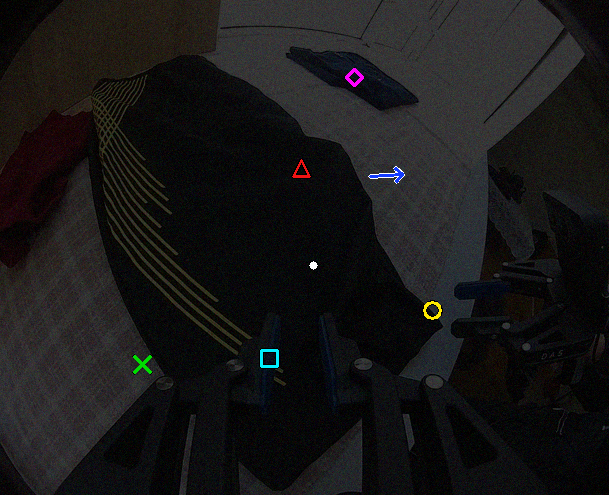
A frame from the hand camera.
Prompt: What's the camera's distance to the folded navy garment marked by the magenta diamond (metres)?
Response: approx. 0.350 m

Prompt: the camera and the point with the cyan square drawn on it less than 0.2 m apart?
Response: yes

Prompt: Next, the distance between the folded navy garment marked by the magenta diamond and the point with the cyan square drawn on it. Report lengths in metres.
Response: approx. 0.490 m

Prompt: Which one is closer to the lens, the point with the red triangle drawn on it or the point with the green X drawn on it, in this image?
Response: the point with the green X drawn on it

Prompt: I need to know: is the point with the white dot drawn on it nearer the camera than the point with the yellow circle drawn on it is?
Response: yes

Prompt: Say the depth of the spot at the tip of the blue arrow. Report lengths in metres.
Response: approx. 0.281 m

